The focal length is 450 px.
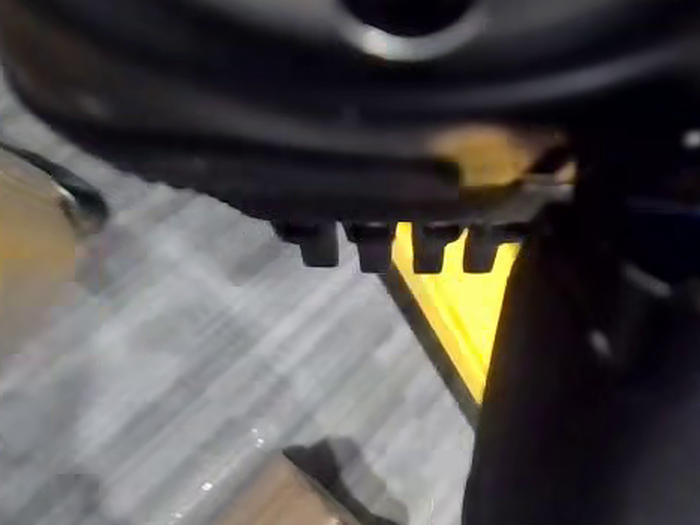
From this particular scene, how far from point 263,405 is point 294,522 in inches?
7.50

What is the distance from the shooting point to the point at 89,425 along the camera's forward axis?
60.9cm

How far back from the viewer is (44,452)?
0.590m

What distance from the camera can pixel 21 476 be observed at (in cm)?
58.2

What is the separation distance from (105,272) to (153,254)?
0.058 meters

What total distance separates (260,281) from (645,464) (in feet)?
2.205

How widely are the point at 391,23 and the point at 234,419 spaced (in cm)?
72.5

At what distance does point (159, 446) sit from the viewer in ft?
2.126

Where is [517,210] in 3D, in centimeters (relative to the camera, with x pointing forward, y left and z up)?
(6.8, -2.6, 0.8)

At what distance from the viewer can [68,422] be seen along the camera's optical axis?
0.600 m

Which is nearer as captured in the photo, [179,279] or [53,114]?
[53,114]

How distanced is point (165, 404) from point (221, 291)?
0.175 metres

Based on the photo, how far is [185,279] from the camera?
25.34 inches

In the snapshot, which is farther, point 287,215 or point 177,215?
point 177,215

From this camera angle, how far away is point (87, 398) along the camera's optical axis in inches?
23.90

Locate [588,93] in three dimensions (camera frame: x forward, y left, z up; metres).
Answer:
(0.043, -0.023, 0.017)

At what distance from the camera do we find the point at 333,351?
766 millimetres

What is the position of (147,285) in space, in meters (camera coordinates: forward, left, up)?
(0.626, 0.264, -0.033)

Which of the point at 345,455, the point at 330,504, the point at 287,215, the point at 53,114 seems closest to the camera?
the point at 53,114

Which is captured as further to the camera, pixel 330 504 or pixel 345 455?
pixel 345 455

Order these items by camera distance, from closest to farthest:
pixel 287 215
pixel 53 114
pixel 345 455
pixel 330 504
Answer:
pixel 53 114
pixel 287 215
pixel 330 504
pixel 345 455

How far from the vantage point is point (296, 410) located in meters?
0.744

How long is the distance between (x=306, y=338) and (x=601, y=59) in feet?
2.351
